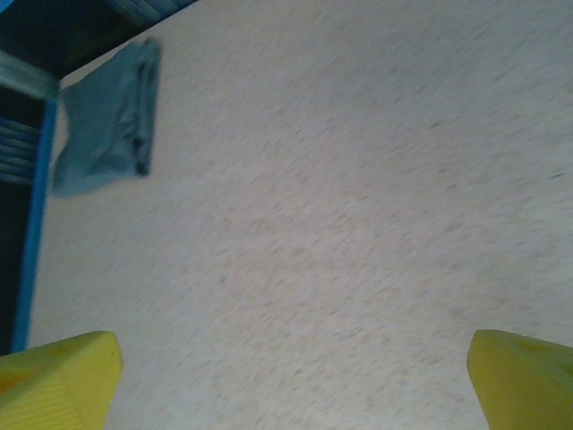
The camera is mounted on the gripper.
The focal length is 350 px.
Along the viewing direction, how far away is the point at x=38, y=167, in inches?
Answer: 28.6 inches
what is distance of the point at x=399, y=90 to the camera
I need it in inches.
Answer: 13.4 inches
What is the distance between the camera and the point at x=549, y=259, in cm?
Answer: 25.9 centimetres
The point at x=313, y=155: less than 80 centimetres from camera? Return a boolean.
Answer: true
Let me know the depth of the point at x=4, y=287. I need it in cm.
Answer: 67.5 centimetres
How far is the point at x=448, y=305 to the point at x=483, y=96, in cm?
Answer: 18.2 centimetres
